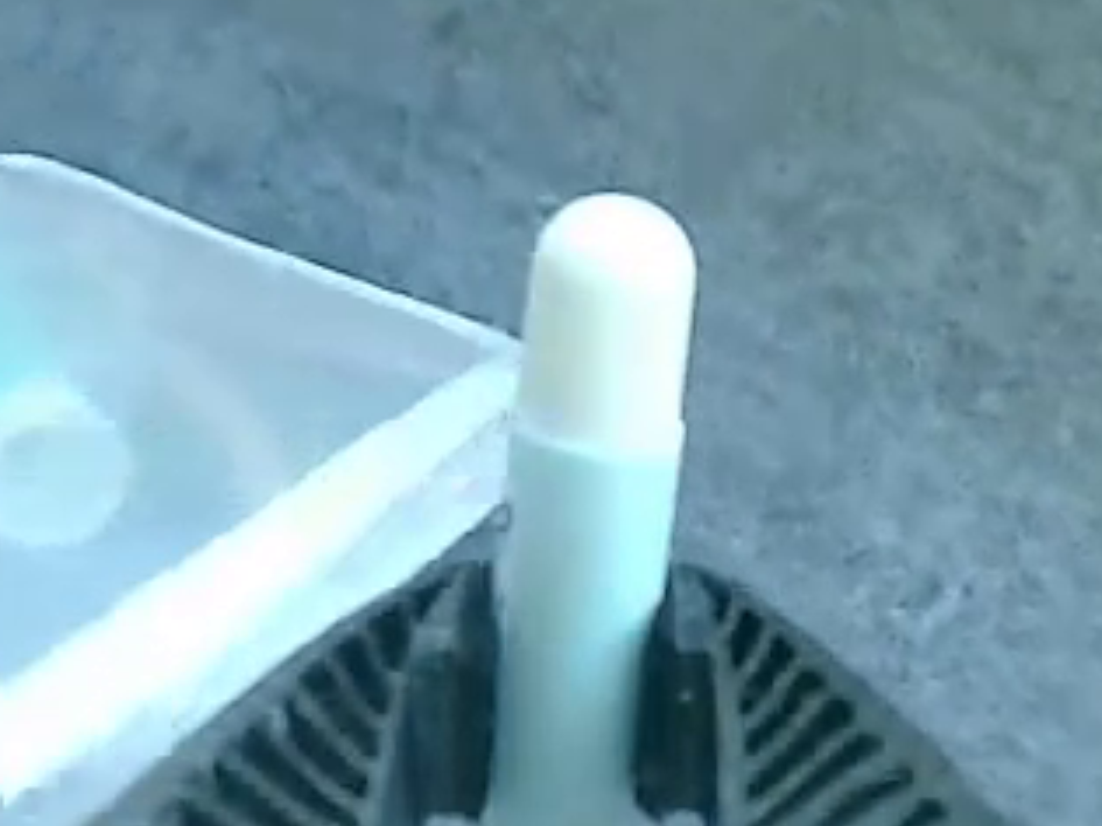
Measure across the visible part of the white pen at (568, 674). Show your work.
Physical span ≈ 1.1 cm
Edge pixels: (497, 666), (640, 682)
Span in the image = √((640 − 497)² + (682 − 666)²) = 144 px
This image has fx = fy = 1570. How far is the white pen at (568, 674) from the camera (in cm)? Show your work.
Distance = focal length × physical span ÷ span in the image = 1570 × 1.1 ÷ 144 = 12.0 cm
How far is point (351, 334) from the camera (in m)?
0.298
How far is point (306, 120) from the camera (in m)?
0.316
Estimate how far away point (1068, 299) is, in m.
0.304
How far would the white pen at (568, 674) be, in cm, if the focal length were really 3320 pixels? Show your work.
Distance = focal length × physical span ÷ span in the image = 3320 × 1.1 ÷ 144 = 25.4 cm
